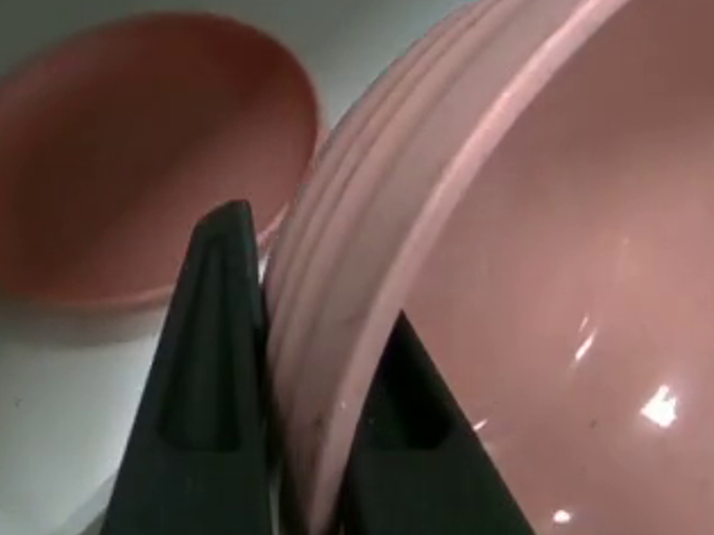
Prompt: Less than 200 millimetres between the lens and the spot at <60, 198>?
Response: No.

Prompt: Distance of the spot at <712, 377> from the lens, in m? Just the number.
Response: 0.186

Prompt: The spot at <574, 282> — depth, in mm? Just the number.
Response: 178

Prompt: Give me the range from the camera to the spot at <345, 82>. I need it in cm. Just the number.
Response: 36.3

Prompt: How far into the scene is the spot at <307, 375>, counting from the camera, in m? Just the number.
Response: 0.084

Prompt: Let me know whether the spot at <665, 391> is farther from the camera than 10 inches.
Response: No.

